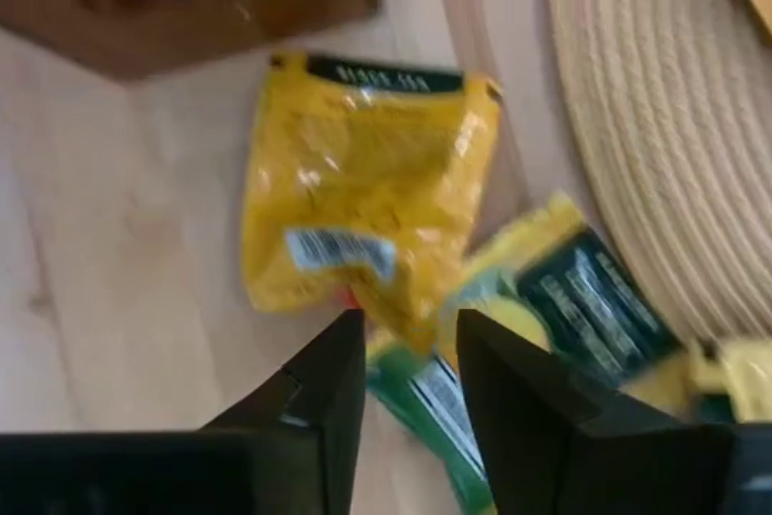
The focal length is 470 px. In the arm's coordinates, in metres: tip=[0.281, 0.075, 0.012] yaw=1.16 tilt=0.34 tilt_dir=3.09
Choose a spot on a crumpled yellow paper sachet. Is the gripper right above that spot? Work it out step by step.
Crumpled yellow paper sachet: at (365, 193)
Spot straight below the gripper: (420, 332)
Gap right in the image ~ -0.013 m
Gap up in the image ~ 0.033 m
Image right, in the arm's axes = (cos(yaw), sin(yaw)) = (cos(1.16), sin(1.16)) = (0.399, 0.917)
Image up, in the arm's axes = (-sin(yaw), cos(yaw)) = (-0.917, 0.399)
Move = gap right * image right + gap up * image up = -0.013 * (0.399, 0.917) + 0.033 * (-0.917, 0.399) = (-0.035, 0.001) m
Target = tip + move = (0.281, 0.075) + (-0.035, 0.001) = (0.246, 0.076) m
Length of the move = sqrt((-0.035)**2 + 0.001**2) = 0.035 m
Lined up (within 0.02 m)? 0.035 >= 0.02, so no
